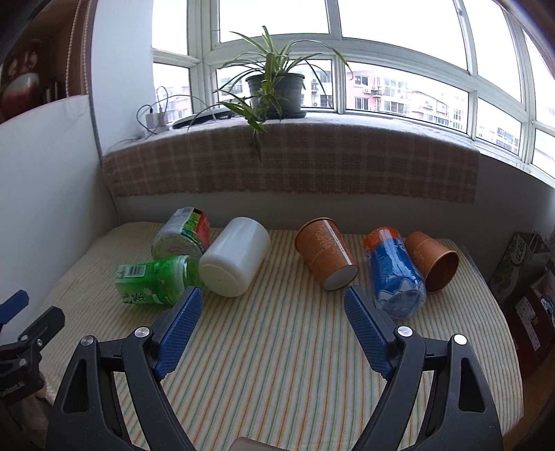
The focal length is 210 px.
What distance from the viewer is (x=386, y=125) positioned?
1.157ft

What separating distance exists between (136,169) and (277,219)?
0.370m

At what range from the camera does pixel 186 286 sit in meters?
0.237

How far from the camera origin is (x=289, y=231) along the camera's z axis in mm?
407

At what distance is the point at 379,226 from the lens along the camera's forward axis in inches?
16.46

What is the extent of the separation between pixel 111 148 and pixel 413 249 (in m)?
0.753

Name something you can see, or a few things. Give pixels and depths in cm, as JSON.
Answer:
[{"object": "striped cloth", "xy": [277, 347], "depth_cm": 21.3}]

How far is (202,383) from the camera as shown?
0.173 metres

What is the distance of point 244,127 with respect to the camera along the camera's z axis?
1.180 feet

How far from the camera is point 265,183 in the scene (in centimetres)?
41.2

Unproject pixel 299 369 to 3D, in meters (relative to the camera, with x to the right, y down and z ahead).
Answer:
(0.027, 0.145, 0.188)

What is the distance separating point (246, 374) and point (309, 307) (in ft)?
0.382

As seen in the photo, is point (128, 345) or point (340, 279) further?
point (340, 279)

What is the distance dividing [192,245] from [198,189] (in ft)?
0.657

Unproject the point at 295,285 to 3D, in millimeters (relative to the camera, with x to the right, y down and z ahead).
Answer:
(30, 77, 292)

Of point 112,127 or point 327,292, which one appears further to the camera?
point 112,127

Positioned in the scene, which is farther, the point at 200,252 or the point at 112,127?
the point at 112,127

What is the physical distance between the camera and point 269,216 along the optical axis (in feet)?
1.477
